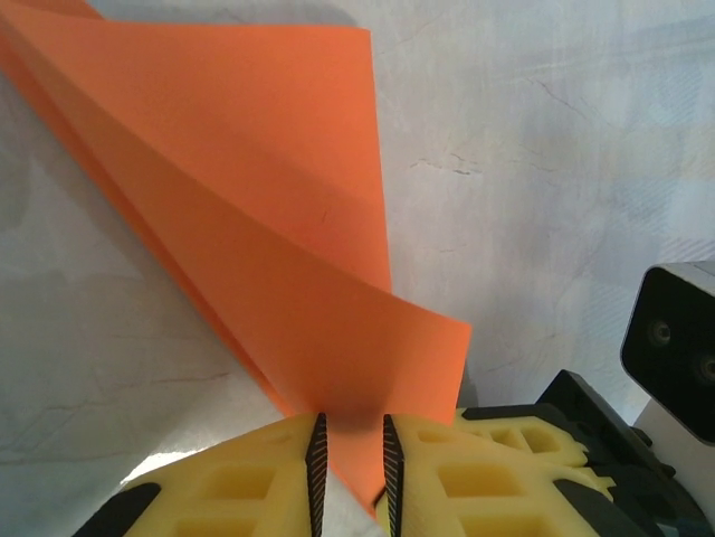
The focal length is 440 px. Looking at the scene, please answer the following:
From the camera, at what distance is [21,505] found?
0.077m

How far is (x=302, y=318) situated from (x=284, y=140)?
39 mm

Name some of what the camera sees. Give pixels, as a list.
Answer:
- paper (279, 224)

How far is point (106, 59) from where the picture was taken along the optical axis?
6.9 centimetres

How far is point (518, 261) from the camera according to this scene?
0.626 ft

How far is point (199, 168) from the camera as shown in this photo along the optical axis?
0.269ft

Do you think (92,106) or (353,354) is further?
(353,354)

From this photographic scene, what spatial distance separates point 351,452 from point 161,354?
0.174 feet

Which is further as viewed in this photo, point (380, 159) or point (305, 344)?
point (380, 159)

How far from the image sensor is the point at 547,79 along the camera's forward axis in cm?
18.2

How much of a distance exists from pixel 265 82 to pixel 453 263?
0.093 m

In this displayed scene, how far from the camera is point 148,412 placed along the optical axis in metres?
0.089

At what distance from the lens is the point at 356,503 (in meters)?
0.141

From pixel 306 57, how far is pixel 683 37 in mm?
345

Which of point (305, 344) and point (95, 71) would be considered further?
point (305, 344)

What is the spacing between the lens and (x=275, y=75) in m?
0.090

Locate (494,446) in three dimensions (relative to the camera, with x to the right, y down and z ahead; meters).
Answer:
(0.024, 0.029, 0.073)

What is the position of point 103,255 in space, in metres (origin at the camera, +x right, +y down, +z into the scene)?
(-0.045, -0.003, 0.079)
